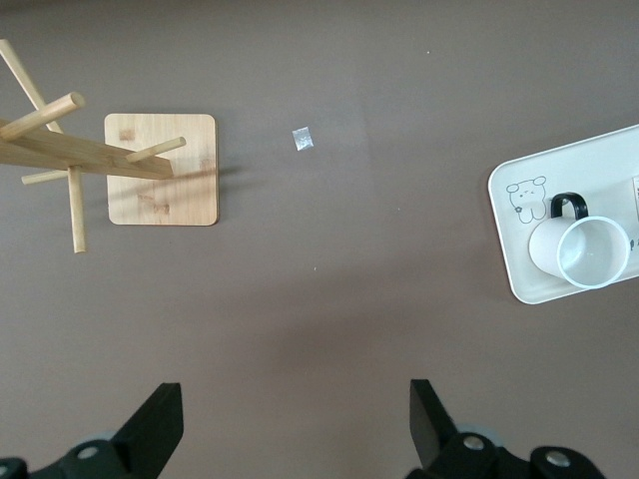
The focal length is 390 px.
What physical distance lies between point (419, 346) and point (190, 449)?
1.305 feet

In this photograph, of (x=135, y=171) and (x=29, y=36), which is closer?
(x=135, y=171)

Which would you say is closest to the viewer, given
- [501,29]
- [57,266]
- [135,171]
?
[135,171]

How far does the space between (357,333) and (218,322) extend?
21.4cm

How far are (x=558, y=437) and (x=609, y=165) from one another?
0.43 m

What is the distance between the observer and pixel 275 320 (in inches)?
23.21

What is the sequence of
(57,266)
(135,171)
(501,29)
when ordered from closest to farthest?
(135,171), (501,29), (57,266)

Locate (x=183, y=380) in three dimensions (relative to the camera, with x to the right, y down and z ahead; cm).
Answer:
(-21.7, 21.3, 59.9)

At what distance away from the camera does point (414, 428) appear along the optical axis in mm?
142

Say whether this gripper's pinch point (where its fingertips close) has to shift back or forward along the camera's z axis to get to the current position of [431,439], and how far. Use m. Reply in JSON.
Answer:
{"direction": "back", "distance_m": 0.046}

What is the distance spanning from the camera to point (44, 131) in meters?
0.30

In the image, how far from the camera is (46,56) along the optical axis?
1.807ft

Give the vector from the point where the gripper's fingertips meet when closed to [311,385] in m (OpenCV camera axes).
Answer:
(-0.008, 0.158, 0.435)

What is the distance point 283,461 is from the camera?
2.010 ft

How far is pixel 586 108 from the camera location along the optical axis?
1.823 feet

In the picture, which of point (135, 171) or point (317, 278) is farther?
point (317, 278)

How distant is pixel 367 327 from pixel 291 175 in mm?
257

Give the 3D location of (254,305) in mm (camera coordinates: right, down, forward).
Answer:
(-104, 94, 587)

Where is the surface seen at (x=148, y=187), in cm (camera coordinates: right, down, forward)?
(-25.5, -8.3, 56.3)

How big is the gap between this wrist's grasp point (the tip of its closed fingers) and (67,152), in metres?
0.30

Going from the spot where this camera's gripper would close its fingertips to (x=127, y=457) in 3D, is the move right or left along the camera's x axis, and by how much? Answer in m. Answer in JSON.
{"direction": "left", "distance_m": 0.047}

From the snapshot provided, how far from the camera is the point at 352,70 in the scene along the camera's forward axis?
551 mm

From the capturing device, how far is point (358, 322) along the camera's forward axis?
58.9cm

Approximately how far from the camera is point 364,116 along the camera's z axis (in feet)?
1.83

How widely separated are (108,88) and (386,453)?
2.284ft

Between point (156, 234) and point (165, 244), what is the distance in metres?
0.02
